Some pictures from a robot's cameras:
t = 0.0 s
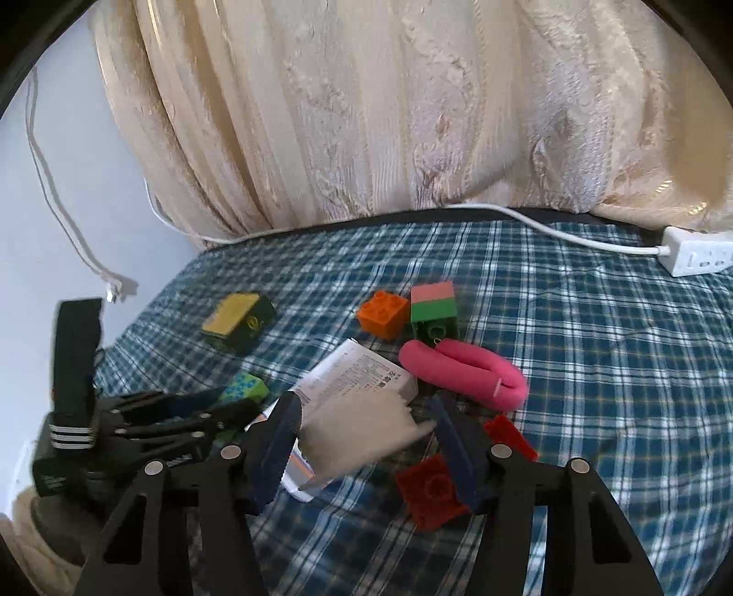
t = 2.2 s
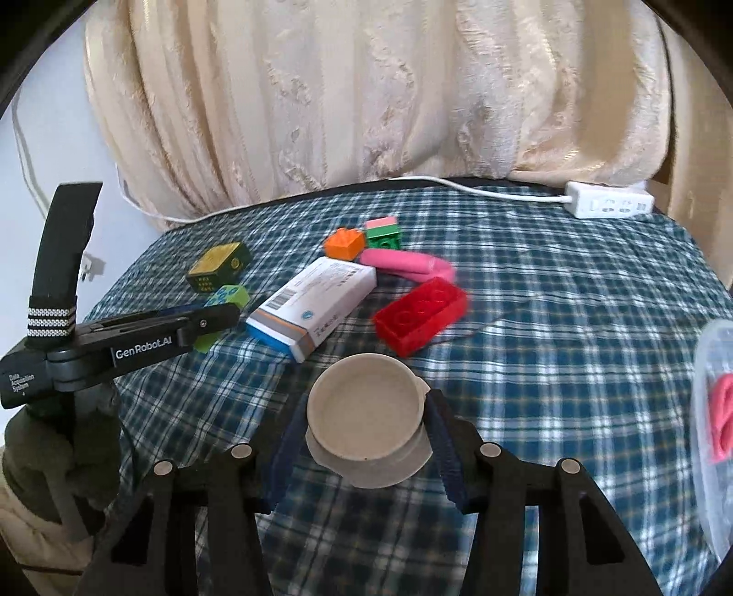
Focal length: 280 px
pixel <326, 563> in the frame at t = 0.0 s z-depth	11.0 centimetres
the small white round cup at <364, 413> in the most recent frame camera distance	11.2 centimetres
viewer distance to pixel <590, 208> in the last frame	26.8 centimetres
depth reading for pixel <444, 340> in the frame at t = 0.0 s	18.3 centimetres
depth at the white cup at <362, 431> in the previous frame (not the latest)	10.3 centimetres
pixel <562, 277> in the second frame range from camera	21.4 centimetres
